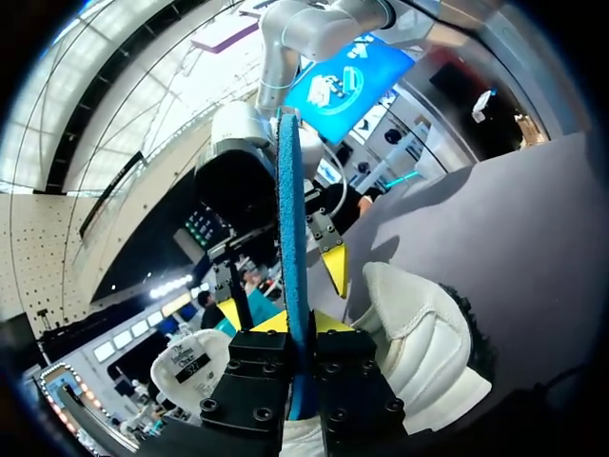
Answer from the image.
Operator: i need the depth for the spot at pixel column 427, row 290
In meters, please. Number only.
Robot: 0.09
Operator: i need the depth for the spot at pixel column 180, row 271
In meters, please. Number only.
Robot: 5.40
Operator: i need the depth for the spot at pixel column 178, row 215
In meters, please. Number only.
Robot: 5.41
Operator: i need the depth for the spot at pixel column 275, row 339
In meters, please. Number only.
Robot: 0.08
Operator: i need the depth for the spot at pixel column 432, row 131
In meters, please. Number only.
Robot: 1.61
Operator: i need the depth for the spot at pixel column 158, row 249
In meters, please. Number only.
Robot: 5.14
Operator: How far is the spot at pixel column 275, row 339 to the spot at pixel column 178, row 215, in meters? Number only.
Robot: 6.61
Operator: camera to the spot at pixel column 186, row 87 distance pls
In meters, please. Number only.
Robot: 3.74
